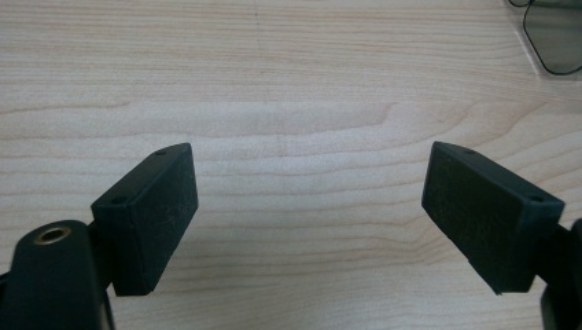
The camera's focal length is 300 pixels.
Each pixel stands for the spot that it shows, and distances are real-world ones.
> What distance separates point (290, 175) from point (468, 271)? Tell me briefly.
Just about 9.5 cm.
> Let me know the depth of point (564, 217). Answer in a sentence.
Its depth is about 16.0 cm.
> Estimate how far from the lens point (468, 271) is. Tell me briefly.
Around 13.9 cm.
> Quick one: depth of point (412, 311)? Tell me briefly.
Close to 12.7 cm.
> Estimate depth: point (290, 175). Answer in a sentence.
I'd estimate 14.0 cm.
